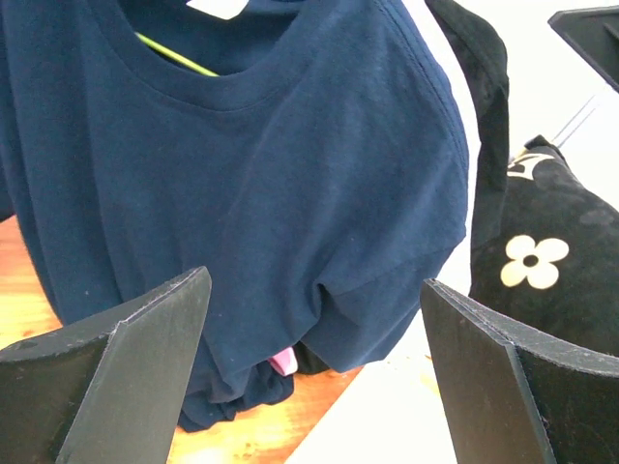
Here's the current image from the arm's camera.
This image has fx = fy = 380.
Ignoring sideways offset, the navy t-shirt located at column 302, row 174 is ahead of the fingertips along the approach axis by 9.9 centimeters.
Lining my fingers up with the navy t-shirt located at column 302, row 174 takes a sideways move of 1.0 centimeters to the left.
